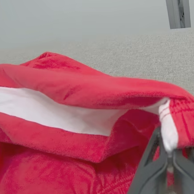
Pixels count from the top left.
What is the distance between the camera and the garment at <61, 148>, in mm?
165 mm
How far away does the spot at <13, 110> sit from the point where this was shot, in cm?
20.6 cm
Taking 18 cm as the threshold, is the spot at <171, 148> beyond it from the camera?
No
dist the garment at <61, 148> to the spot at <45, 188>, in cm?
2.7 cm
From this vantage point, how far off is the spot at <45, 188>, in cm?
15.9 cm
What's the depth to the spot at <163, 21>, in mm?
679 mm
